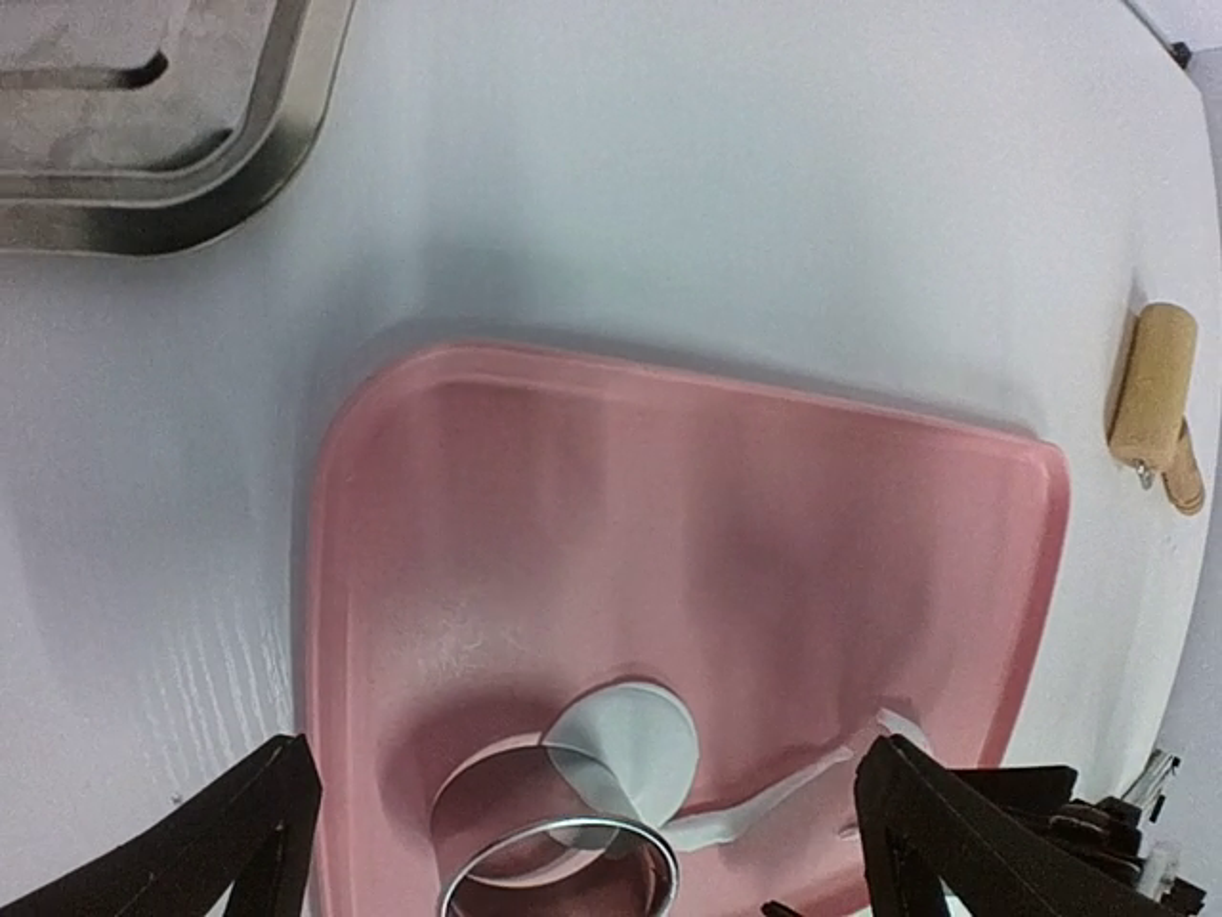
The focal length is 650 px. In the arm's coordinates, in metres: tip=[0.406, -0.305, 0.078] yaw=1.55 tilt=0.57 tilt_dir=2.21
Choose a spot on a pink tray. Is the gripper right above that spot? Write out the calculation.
Pink tray: at (545, 526)
Going straight down, the gripper lands at: (475, 633)
Error right in the image ~ 0.019 m
Error up in the image ~ 0.025 m
Image right, in the arm's axes = (cos(yaw), sin(yaw)) = (cos(1.55), sin(1.55)) = (0.021, 1.000)
Image up, in the arm's axes = (-sin(yaw), cos(yaw)) = (-1.000, 0.021)
Move = error right * image right + error up * image up = 0.019 * (0.021, 1.000) + 0.025 * (-1.000, 0.021) = (-0.025, 0.020) m
Target = tip + move = (0.406, -0.305) + (-0.025, 0.020) = (0.381, -0.285) m
Distance to move = sqrt((-0.025)**2 + 0.020**2) = 0.032 m
Lined up (within 0.02 m)? 0.032 >= 0.02, so no
